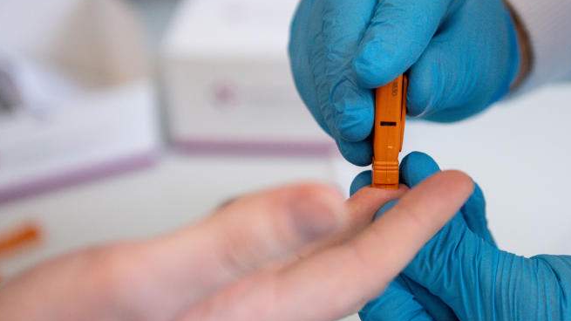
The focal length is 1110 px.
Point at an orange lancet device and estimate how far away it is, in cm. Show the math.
Pixel: (389, 133)
Endpoints: (384, 188), (397, 77)
Span in the image = √((397 - 384)² + (188 - 77)²) = 112 px
Physical span ≈ 4.4 cm
Distance from the camera = focal length × physical span / span in the image = 1110 × 4.4 / 112 = 43.6 cm
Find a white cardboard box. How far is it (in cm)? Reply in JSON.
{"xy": [237, 70], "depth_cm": 68.3}
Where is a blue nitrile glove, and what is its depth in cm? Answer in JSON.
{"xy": [398, 23], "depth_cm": 43.5}
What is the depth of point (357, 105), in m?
0.430
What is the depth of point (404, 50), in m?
0.429
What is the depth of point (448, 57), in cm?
46.1
